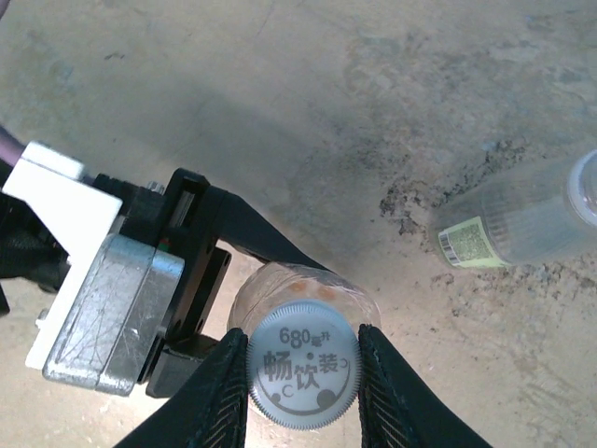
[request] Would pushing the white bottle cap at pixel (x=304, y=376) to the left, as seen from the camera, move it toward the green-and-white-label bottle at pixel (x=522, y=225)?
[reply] No.
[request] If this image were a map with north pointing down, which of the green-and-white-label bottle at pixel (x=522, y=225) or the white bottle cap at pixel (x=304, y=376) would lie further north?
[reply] The white bottle cap.
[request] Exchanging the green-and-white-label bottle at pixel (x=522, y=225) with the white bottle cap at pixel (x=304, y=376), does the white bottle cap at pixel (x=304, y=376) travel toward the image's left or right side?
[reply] Right.
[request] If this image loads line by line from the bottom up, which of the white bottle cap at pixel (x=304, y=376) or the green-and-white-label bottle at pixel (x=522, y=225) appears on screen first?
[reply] The white bottle cap.
